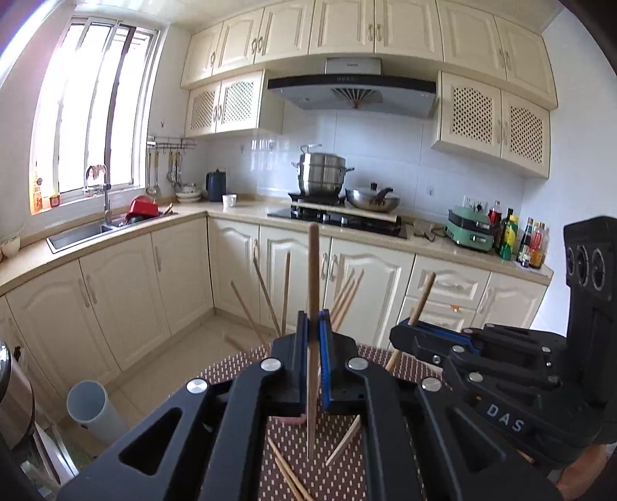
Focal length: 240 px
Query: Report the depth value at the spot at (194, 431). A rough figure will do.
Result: about 5 cm
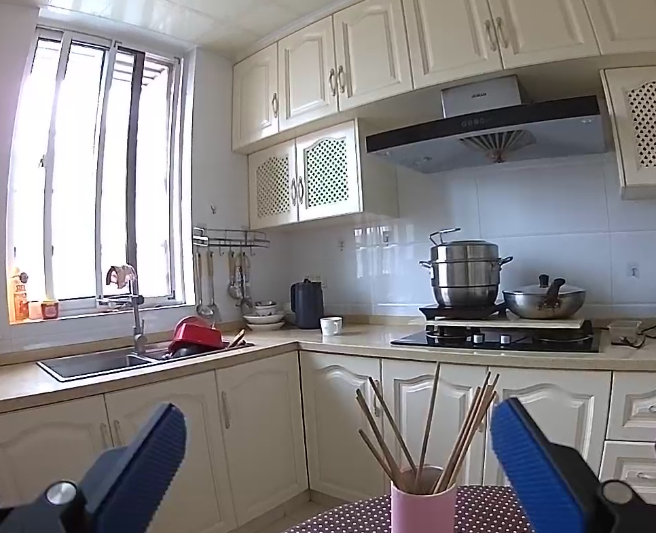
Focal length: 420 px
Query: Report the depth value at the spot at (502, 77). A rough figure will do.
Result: about 136 cm
